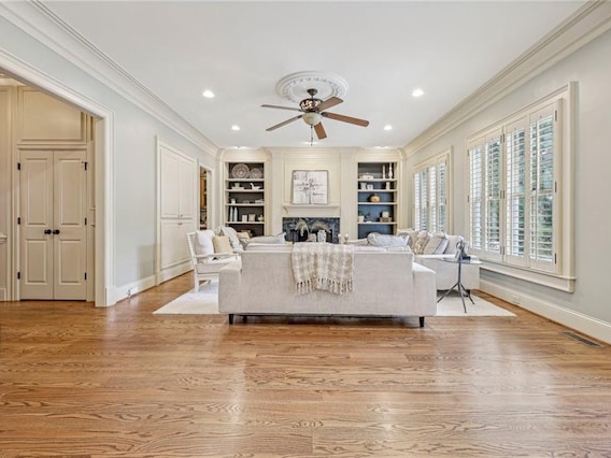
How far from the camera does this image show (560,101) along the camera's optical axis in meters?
3.33

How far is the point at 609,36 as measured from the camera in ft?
9.35

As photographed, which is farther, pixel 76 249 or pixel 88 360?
pixel 76 249

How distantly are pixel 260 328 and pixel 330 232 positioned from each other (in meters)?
5.57

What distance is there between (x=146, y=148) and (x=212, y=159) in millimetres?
3259

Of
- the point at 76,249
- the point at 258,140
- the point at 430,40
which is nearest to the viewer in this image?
the point at 430,40

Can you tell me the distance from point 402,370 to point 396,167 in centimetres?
725

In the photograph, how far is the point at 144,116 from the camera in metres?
5.05

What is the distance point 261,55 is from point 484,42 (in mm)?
2274

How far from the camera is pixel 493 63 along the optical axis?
3.84 metres

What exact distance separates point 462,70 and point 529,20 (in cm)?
102

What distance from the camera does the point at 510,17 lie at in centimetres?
295

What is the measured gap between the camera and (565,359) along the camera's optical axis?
255cm

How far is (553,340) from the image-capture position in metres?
2.97

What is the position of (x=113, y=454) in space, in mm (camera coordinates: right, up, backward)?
(-867, -1018, -1521)

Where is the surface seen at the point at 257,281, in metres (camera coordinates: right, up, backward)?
(-0.48, -0.53, -3.40)

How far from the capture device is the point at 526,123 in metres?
3.88

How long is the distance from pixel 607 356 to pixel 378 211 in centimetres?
683

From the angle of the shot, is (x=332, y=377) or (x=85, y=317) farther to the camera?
(x=85, y=317)

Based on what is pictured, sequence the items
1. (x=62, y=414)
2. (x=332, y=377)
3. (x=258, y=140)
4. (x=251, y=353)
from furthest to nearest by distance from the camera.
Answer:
1. (x=258, y=140)
2. (x=251, y=353)
3. (x=332, y=377)
4. (x=62, y=414)

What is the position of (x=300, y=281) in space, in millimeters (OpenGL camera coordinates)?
(-48, -518, -3340)

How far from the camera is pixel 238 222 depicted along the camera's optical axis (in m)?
8.99
